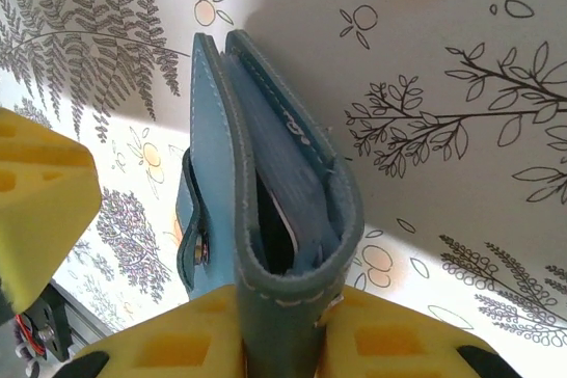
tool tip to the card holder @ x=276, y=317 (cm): 4
